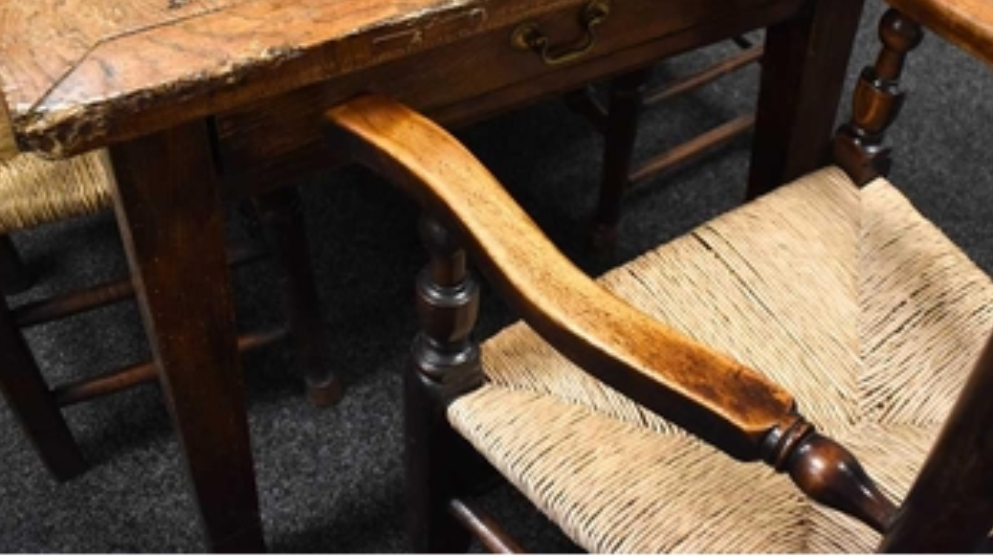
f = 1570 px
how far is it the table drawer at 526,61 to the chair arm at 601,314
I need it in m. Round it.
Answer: 0.27
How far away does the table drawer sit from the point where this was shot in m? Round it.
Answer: 1.16
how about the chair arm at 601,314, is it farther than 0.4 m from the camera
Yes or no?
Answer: yes
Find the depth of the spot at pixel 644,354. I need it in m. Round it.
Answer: 0.92
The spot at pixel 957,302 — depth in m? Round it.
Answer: 1.18
